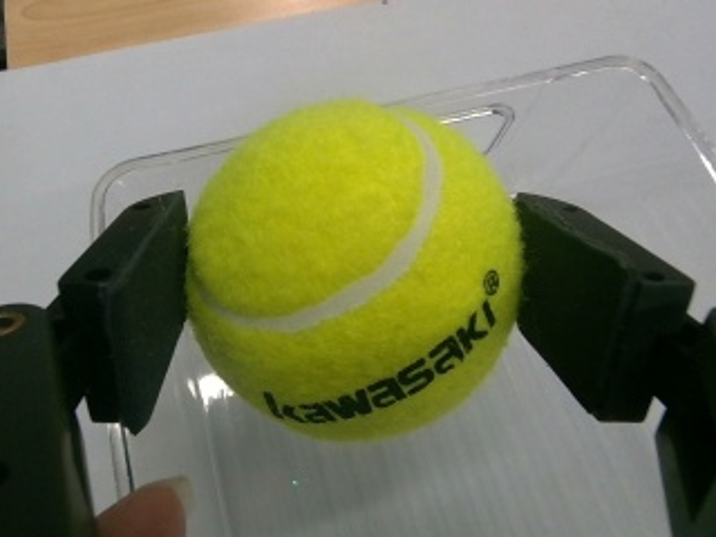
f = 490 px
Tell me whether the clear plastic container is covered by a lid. No, it is open.
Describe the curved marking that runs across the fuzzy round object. It is a smooth, pale white curved line.
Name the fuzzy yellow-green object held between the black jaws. A tennis ball.
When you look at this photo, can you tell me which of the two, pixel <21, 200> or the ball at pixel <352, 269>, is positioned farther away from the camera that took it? Pixel <21, 200>.
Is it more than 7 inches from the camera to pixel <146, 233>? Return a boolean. False
